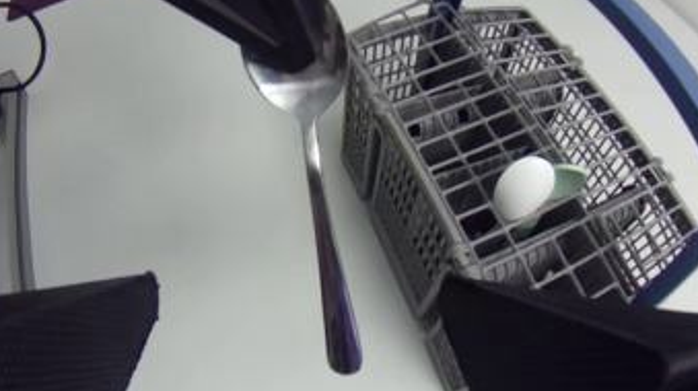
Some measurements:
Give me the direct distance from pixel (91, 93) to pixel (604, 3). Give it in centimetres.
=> 43 centimetres
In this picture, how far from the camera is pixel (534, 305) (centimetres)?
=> 8 centimetres
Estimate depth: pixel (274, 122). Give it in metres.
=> 0.39 metres
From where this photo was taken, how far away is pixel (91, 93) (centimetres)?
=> 40 centimetres
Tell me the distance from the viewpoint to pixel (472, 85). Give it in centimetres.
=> 26 centimetres
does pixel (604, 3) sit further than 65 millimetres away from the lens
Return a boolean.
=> true
